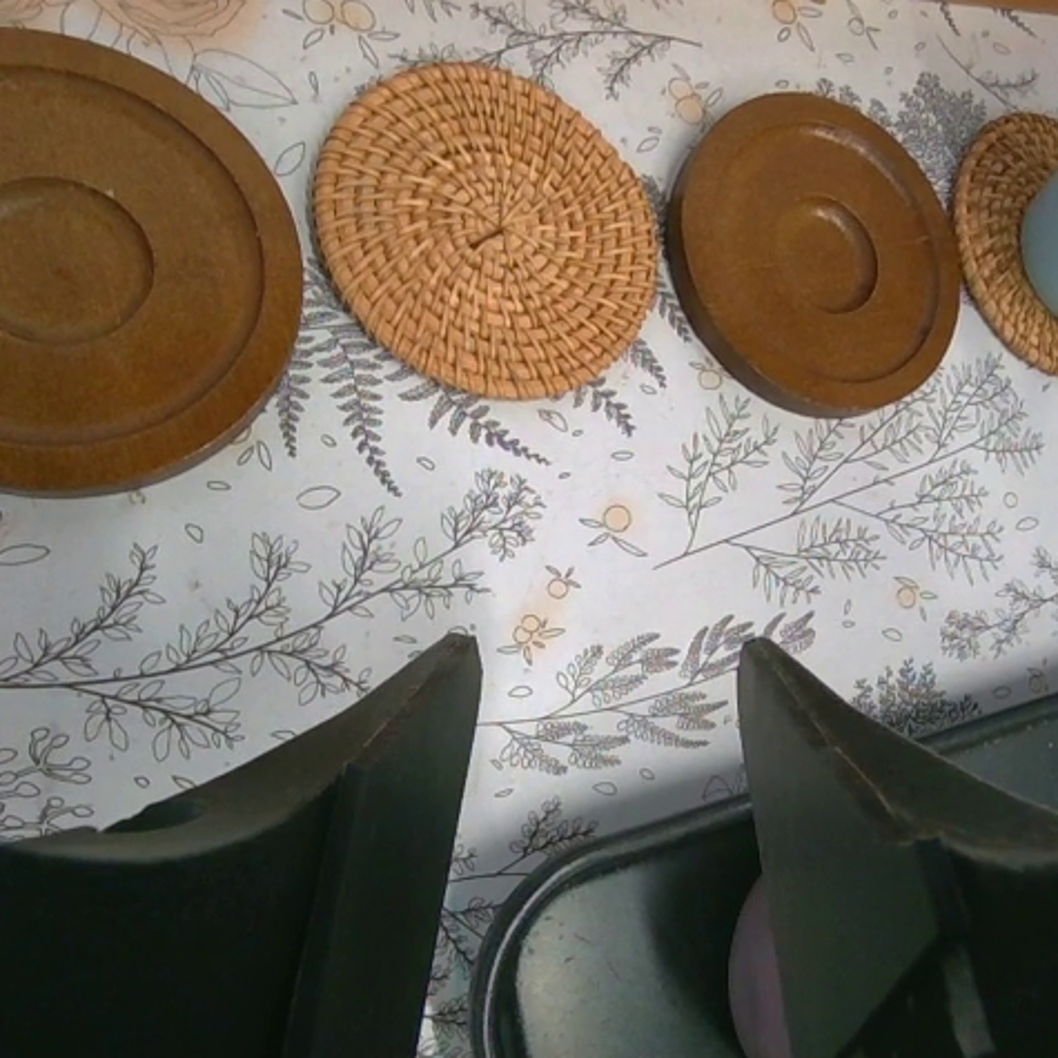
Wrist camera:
Please check if the bare brown coaster @ <484, 228>'s width goes beyond 44 mm.
1. No
2. Yes
2. Yes
From the camera, how far is the bare brown coaster @ <484, 228>?
1. 242 mm
2. 526 mm
1. 242 mm
How far apart are the black tray @ <604, 956> and the bare brown coaster @ <484, 228> in real space, point to point?
1. 102 mm
2. 408 mm
3. 204 mm
4. 51 mm
3. 204 mm
